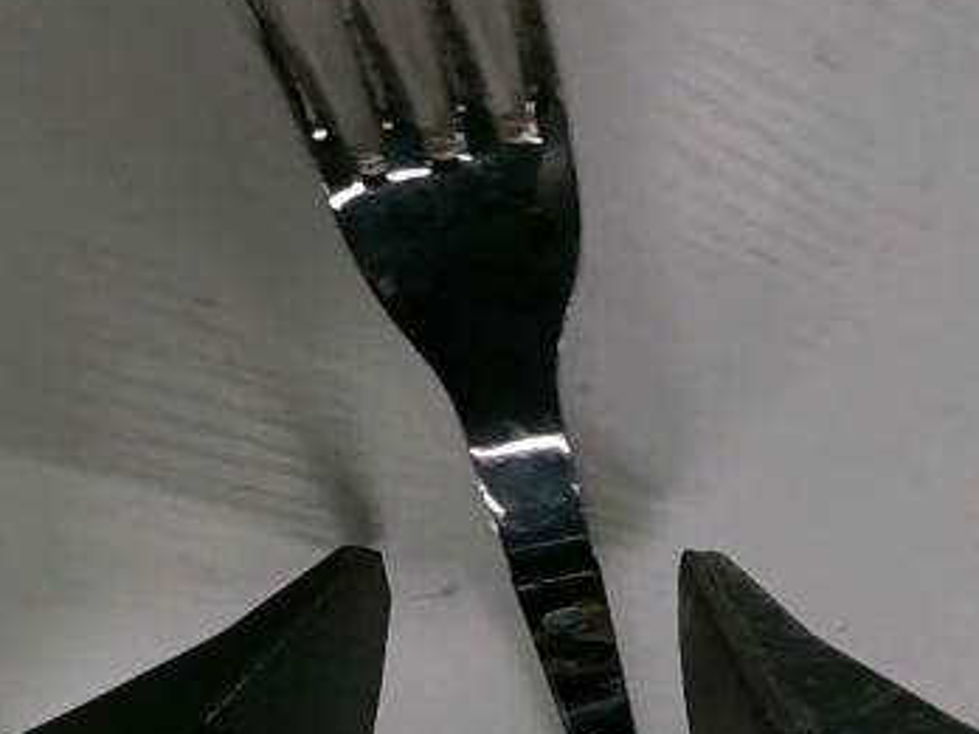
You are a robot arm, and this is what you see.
> At what distance from the camera does the silver fork at pixel x=462, y=237 appear?
That's 11.0 cm.
> How far to the side of the end effector does the silver fork at pixel x=462, y=237 lie?
Roughly 0.5 cm left for the silver fork at pixel x=462, y=237.
